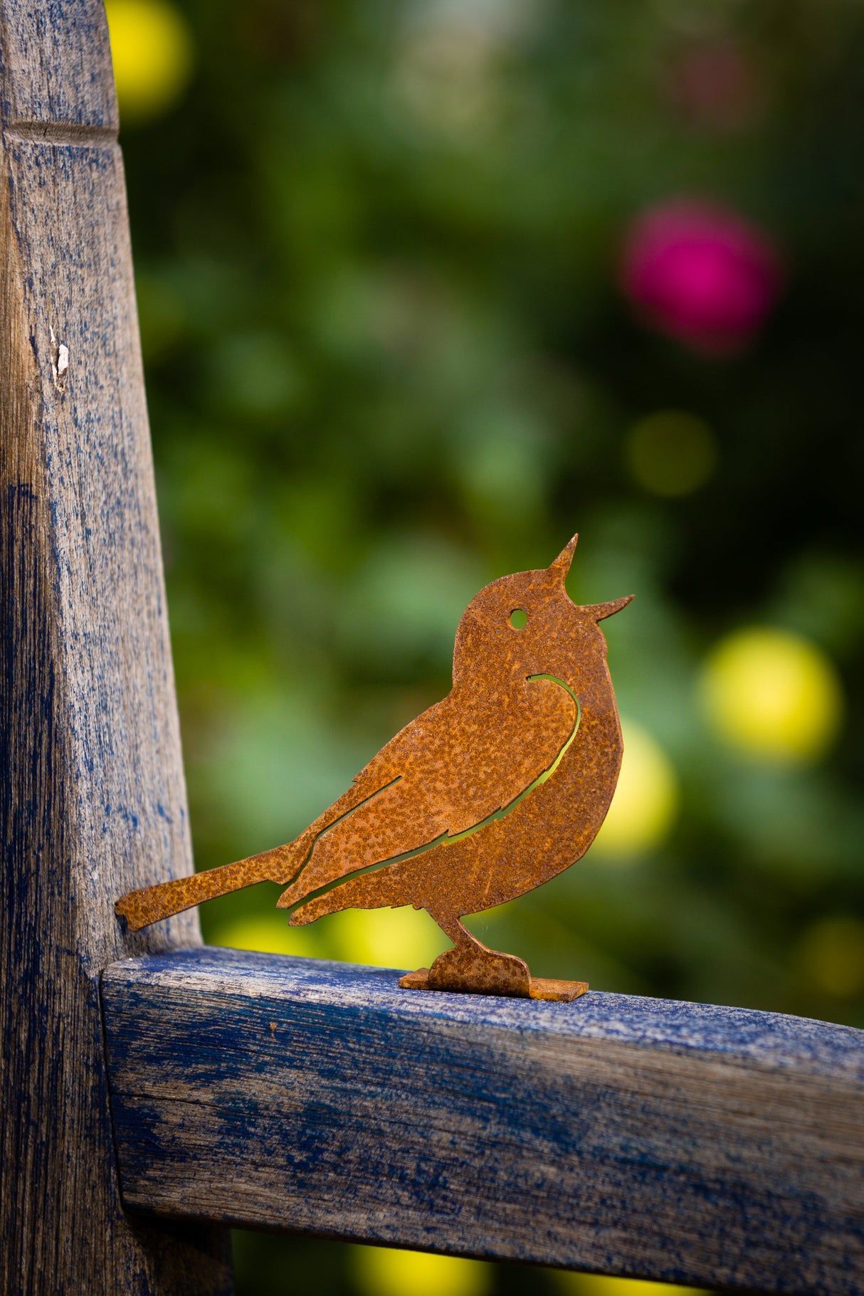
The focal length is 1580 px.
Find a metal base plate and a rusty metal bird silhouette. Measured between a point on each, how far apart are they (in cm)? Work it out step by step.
Metal base plate: pixel (534, 991), depth ≈ 38.0 cm
Rusty metal bird silhouette: pixel (461, 792), depth ≈ 39.1 cm
Offset across the image ≈ 5.0 cm
Depth offset = 39.1 − 38.0 = 1.1 cm
Total distance = √(offset across the image² + depth offset²) = √(5.0² + 1.1²) = 5.1 cm
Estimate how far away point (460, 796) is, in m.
0.391
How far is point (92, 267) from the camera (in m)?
0.397
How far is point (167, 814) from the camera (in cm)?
41.8
